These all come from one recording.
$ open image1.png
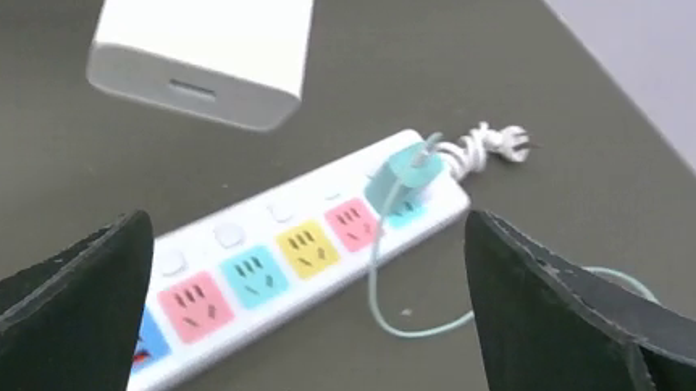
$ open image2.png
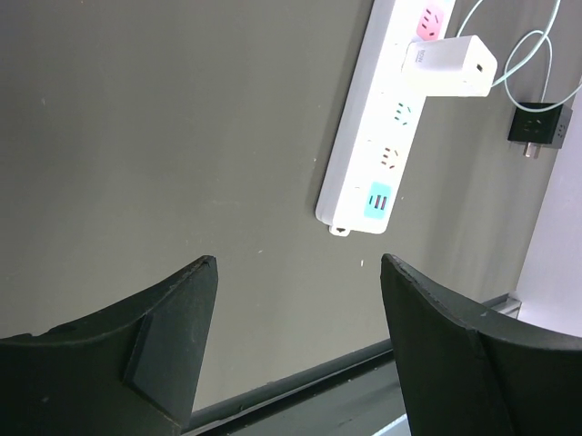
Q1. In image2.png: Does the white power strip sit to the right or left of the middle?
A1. right

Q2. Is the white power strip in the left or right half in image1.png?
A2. left

